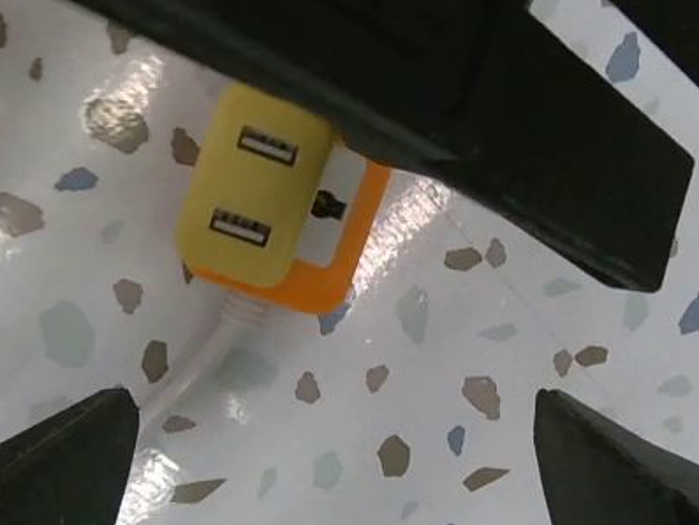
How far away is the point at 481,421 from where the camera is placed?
0.25m

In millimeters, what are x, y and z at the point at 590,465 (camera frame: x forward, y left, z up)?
(110, -40, -33)

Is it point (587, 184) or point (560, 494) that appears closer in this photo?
point (587, 184)

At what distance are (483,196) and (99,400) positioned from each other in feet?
0.31

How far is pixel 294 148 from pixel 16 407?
0.13m

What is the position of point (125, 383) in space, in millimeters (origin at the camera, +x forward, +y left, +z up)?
(220, 72, -39)

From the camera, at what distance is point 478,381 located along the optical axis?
249mm

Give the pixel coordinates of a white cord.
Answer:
[191, 379]

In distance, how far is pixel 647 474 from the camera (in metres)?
0.09

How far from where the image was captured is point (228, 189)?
0.473 feet

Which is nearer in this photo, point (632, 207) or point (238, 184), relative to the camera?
point (632, 207)

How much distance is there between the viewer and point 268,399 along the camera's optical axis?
23.1 centimetres

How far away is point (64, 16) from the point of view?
7.94 inches

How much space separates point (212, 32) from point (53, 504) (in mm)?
89

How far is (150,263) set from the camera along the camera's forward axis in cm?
21.7

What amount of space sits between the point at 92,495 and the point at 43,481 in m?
0.02

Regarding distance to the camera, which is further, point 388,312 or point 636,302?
point 636,302

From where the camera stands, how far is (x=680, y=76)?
250 mm
